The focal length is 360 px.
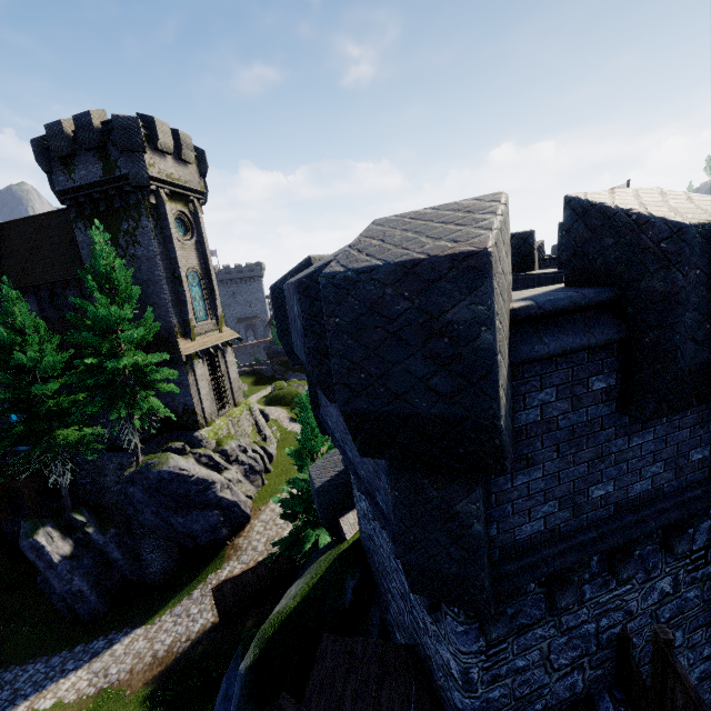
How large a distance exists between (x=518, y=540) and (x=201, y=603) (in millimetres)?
22215

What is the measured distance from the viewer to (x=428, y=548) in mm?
3529

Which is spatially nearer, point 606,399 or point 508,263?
point 508,263

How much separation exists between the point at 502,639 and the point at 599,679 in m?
2.17

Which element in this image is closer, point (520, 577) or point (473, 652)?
point (520, 577)

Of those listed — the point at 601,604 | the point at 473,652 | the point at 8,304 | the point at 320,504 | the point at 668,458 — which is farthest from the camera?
the point at 8,304

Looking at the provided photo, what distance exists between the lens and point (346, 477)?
35.0 feet

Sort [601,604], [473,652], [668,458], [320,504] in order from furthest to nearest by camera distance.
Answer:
[320,504] → [601,604] → [473,652] → [668,458]

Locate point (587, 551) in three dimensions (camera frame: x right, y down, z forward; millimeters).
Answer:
(2599, 2200, 3988)

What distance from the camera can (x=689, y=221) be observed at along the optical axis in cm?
286

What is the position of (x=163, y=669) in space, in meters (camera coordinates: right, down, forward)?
(-9.16, 15.01, 17.00)

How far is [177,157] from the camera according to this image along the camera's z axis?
80.4 ft

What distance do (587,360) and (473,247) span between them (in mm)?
1937

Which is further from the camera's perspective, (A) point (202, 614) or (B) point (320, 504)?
(A) point (202, 614)

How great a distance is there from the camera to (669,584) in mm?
5238

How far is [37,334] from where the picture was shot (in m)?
19.6

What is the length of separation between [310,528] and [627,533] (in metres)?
16.0

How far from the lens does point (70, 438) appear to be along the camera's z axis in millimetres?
19609

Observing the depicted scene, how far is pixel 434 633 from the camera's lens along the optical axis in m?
4.97

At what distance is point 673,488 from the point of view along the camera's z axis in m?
4.12

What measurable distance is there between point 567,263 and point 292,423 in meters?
36.1

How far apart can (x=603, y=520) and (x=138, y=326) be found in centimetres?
2108

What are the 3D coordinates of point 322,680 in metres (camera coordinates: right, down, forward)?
(-0.53, 5.26, 5.75)
